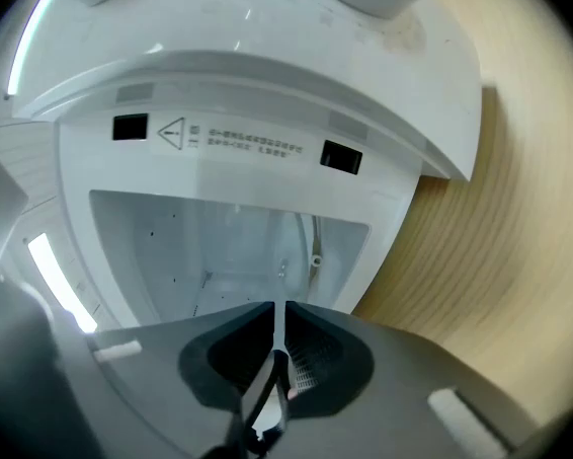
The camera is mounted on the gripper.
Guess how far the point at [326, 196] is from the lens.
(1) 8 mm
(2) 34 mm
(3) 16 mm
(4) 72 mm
4
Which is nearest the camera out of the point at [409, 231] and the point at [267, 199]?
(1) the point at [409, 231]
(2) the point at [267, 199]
2
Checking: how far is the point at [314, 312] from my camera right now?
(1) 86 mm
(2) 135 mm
1
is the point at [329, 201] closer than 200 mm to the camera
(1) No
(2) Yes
2
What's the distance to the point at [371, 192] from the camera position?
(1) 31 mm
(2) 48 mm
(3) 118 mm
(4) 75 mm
4
